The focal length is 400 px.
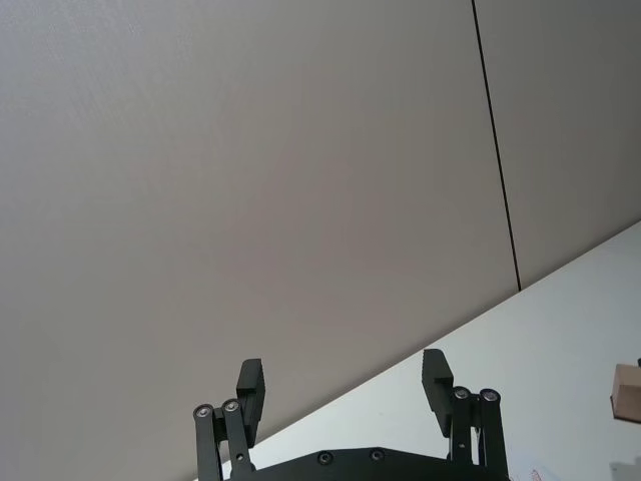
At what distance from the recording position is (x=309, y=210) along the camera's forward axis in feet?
1.365

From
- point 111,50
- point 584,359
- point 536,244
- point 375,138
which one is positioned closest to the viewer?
point 111,50

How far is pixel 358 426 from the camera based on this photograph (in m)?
0.358

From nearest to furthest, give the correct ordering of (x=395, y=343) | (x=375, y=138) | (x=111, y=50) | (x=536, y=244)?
(x=111, y=50), (x=375, y=138), (x=395, y=343), (x=536, y=244)

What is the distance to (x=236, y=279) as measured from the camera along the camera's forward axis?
0.394m

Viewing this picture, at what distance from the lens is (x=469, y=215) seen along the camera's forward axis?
20.39 inches

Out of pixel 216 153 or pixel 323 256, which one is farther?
pixel 323 256

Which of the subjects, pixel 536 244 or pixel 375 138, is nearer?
pixel 375 138

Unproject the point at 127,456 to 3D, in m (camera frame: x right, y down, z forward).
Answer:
(-0.186, 0.208, 0.378)

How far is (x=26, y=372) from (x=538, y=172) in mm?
644

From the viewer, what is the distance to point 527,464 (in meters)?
0.289

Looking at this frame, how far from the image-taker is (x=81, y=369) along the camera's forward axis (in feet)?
1.139

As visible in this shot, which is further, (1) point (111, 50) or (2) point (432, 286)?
(2) point (432, 286)

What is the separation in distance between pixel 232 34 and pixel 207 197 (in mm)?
149

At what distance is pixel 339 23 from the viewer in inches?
15.48

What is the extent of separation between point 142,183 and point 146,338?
0.469ft

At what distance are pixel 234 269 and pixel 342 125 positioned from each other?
185 mm

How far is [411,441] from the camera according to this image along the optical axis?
1.085 feet

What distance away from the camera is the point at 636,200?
2.267 feet

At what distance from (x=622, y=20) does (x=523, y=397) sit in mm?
593

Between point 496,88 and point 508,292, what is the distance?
28.5 centimetres

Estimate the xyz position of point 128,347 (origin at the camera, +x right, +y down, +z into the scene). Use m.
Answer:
(-0.176, 0.097, 0.361)

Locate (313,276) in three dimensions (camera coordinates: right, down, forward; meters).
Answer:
(-0.006, 0.037, 0.433)
